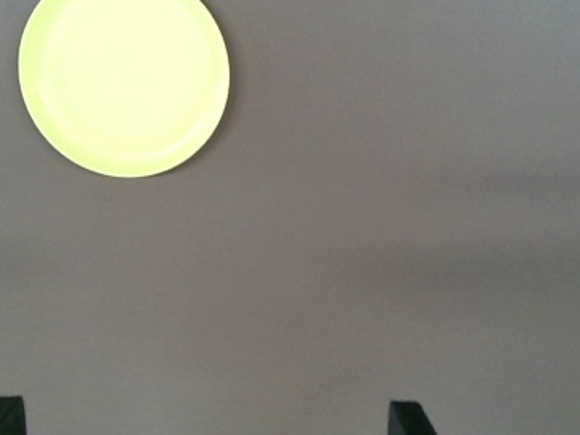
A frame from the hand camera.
Input: Camera distance of the spot at pixel (265, 50)?
Output: 548 millimetres
Input: Camera distance of the spot at pixel (386, 11)?
Output: 544 millimetres
Input: Camera distance of the spot at pixel (448, 96)?
Output: 570 millimetres
Input: Camera distance of the spot at pixel (435, 247)?
Output: 614 millimetres
